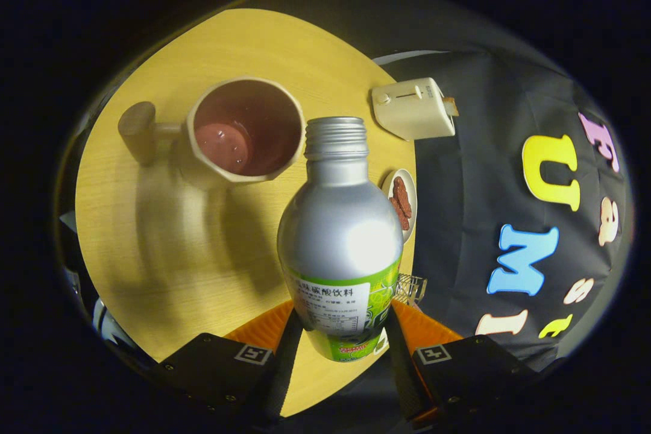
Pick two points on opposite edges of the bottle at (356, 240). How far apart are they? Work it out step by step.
Real size ≈ 5.7 cm
Opposite edges: (279, 227), (402, 248)
Size in pixels = √((402 - 279)² + (248 - 227)²) = 125 px
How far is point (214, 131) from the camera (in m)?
0.16
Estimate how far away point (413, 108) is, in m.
0.36
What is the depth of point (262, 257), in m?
0.24
